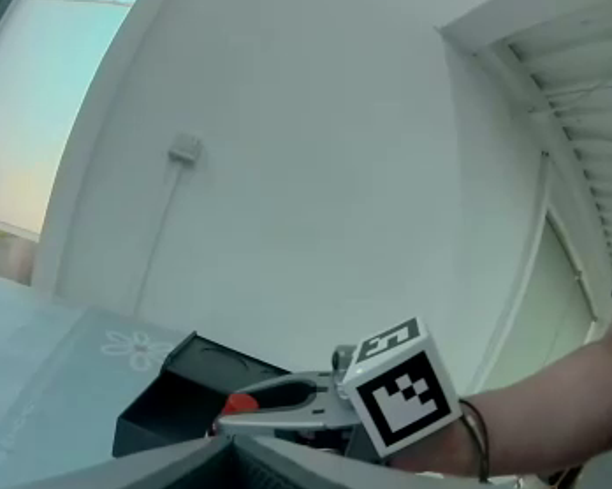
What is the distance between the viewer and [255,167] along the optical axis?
2.917ft

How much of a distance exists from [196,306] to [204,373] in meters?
0.56

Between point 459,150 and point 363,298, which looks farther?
point 459,150

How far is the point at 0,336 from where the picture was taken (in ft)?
0.71

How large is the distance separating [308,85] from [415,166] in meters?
0.53

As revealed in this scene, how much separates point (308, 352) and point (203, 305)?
0.45 metres

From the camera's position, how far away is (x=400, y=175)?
1.11m

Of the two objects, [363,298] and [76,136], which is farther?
[363,298]

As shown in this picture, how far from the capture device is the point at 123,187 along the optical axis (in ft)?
2.38

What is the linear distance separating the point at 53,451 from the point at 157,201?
0.77 metres

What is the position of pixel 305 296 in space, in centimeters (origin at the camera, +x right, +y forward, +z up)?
(0.0, 97.2, -18.8)

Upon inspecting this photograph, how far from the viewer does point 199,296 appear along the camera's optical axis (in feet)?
2.71

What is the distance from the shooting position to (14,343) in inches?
8.84

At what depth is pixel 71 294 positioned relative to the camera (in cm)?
64.8

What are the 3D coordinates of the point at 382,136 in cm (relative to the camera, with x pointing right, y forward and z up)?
(30.5, 107.4, 42.5)

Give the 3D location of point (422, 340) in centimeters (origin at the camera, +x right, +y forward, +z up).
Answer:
(7.9, 16.8, -5.9)

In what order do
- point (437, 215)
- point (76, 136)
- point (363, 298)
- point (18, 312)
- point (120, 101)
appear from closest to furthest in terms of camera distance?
point (18, 312) < point (76, 136) < point (120, 101) < point (363, 298) < point (437, 215)

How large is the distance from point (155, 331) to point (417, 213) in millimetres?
1081

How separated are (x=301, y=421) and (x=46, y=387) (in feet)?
1.04

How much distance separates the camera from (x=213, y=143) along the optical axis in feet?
2.75

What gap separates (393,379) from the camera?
16.2 centimetres

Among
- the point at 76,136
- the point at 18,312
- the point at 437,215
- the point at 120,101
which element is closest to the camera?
the point at 18,312
